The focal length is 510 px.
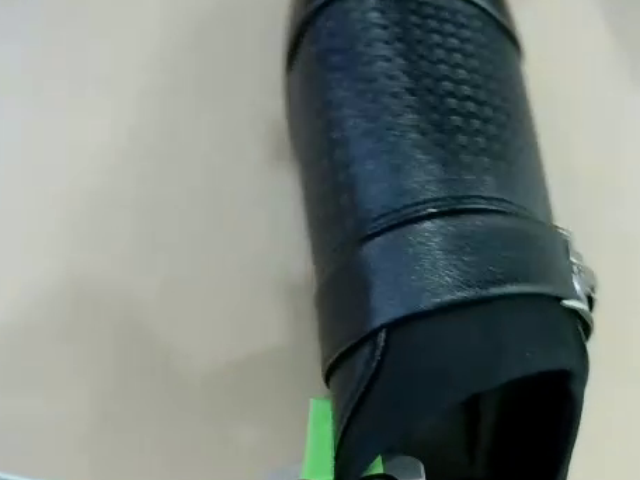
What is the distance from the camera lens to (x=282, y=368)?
0.703 feet

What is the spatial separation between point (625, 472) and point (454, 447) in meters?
0.179

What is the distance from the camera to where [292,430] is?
219 millimetres

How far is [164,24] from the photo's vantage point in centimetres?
19.3

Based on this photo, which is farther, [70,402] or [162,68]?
[70,402]

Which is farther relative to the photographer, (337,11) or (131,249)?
(131,249)

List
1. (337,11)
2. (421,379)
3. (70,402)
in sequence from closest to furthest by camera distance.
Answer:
(421,379) → (337,11) → (70,402)

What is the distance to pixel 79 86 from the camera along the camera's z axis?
196 millimetres

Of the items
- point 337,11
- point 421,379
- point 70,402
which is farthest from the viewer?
point 70,402

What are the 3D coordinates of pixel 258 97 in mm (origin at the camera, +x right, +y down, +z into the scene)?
(-25, -57, 198)

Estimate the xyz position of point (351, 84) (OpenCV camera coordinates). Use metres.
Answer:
(0.008, -0.038, 0.122)

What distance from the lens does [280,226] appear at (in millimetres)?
206

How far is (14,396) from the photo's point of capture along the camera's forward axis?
21.5cm

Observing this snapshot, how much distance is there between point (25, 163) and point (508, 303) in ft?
0.668

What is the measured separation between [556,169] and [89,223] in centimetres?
20.3

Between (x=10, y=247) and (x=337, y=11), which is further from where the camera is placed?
(x=10, y=247)

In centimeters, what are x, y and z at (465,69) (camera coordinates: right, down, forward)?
(3.6, -4.4, 12.0)

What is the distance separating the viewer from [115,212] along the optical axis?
20.4 centimetres

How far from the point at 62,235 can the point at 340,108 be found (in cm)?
14.7

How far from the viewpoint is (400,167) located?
0.113 meters

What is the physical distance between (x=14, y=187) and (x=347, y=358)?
17.8 cm

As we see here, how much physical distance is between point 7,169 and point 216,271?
0.362 feet

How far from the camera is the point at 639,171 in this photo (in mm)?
203
